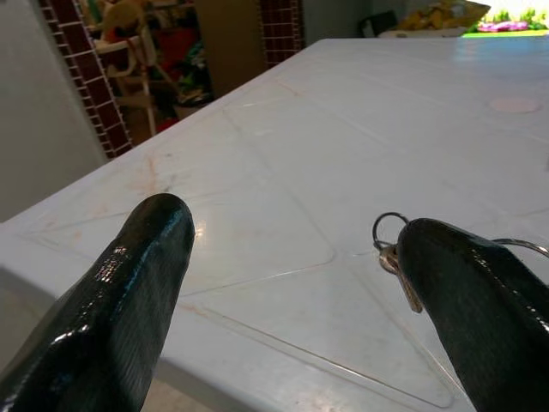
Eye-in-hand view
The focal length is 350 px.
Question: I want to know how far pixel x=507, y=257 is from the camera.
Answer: 2.8 in from the camera.

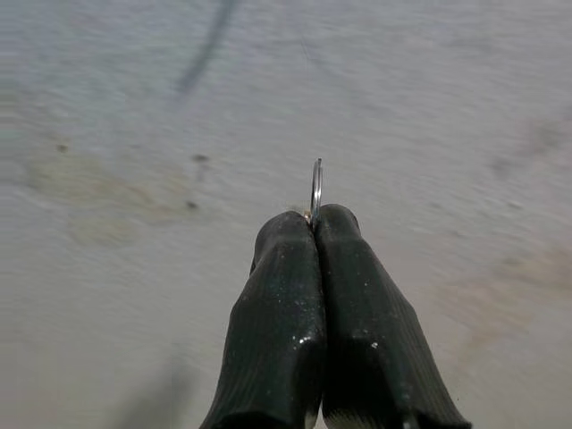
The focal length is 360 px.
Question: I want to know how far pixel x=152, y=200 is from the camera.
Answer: 7.1 in from the camera.

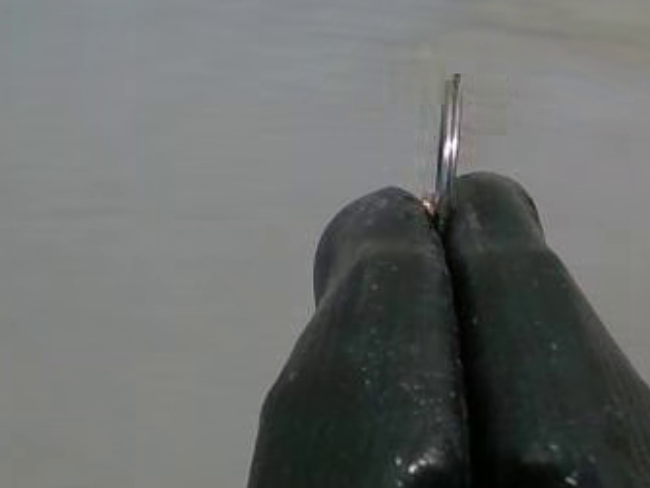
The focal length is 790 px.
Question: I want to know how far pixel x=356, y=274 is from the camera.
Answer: 2.8 in from the camera.

